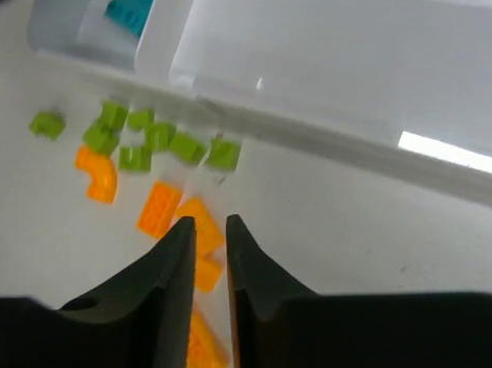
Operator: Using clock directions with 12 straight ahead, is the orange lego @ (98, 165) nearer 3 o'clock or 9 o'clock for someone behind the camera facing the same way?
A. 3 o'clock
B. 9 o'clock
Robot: B
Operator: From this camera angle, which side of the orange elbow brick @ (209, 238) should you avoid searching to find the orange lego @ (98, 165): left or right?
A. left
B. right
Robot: B
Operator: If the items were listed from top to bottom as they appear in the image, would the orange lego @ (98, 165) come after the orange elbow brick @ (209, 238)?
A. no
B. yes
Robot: A
